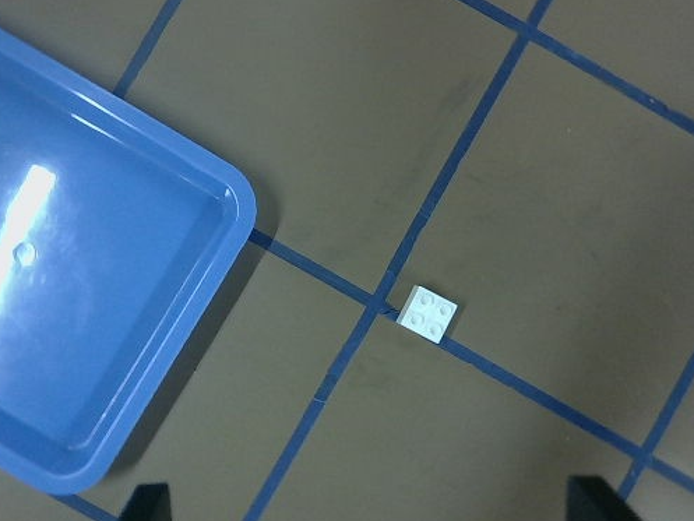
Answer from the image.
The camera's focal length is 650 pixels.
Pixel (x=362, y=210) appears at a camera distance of 491 millimeters.
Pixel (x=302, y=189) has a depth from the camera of 487 millimeters.
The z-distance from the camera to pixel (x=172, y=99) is 480 millimeters.
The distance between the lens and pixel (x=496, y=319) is 500 millimeters.
